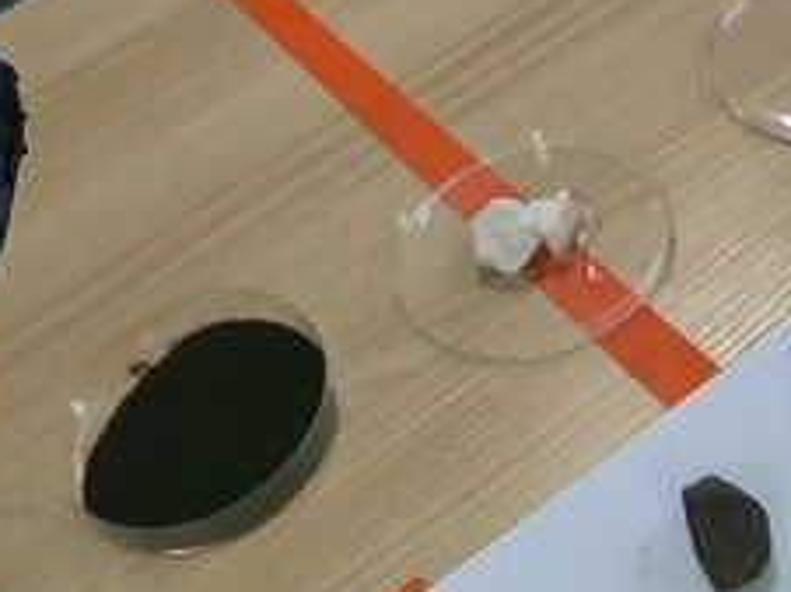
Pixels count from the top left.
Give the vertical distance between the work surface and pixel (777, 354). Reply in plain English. It's 0.0 cm up.
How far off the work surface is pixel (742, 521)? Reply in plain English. It's 1.5 cm up.
